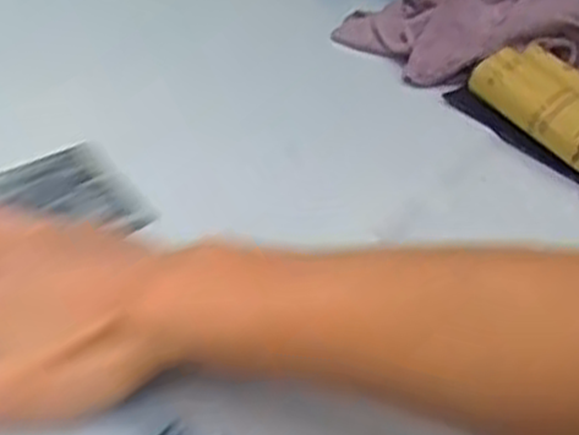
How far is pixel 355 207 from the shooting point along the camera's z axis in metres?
0.51

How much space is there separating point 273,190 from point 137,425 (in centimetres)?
19.9

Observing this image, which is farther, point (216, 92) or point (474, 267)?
point (216, 92)

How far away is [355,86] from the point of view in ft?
1.89

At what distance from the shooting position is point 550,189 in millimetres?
506

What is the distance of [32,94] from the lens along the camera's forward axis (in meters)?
0.59

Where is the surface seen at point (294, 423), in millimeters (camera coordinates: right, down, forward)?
(2, 84, 372)

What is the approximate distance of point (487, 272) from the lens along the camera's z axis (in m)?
0.28

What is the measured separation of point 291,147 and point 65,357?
0.761 feet

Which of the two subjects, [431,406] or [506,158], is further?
[506,158]

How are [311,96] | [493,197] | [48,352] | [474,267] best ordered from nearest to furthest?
[474,267], [48,352], [493,197], [311,96]

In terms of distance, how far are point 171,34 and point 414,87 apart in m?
0.17

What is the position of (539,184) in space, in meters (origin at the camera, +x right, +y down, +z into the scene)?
(0.140, -0.019, 0.510)

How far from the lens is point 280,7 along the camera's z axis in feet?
2.15

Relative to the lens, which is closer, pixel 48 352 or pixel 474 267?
pixel 474 267

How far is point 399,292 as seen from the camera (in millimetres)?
299

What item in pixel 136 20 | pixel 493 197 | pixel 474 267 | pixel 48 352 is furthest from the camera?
pixel 136 20

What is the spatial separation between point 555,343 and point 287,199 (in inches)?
10.87

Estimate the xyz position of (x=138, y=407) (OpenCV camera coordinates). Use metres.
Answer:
(-0.060, 0.076, 0.371)

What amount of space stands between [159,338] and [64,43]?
0.33 meters

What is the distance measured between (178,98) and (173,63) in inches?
1.30

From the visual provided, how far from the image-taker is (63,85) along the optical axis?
0.60 metres

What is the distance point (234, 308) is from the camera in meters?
0.33
